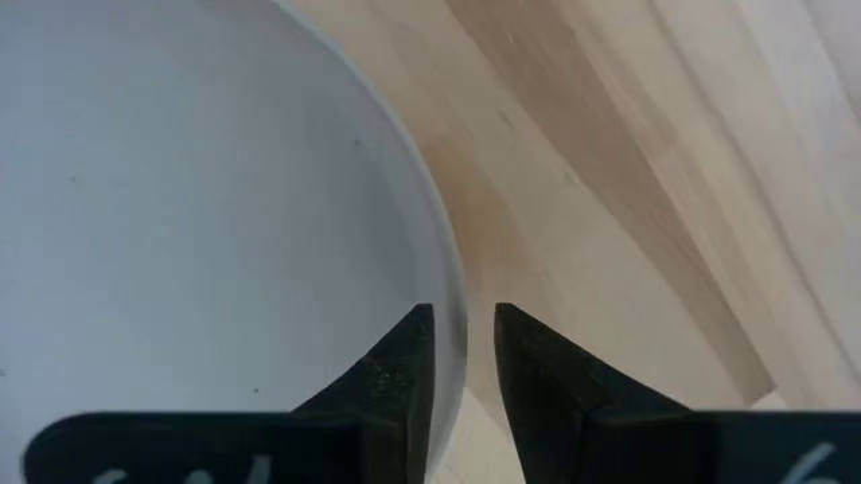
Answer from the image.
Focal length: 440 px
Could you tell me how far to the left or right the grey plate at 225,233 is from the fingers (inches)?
The left/right gap between the gripper fingers and the grey plate at 225,233 measures 2.9 in left.

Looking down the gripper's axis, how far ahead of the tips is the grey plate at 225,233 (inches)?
In the gripper's forward direction, the gap from the tips to the grey plate at 225,233 measures 1.3 in.

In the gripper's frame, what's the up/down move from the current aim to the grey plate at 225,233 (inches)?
In the gripper's frame, the grey plate at 225,233 sits relative to its pointing line, up or down, at 0.4 in up.

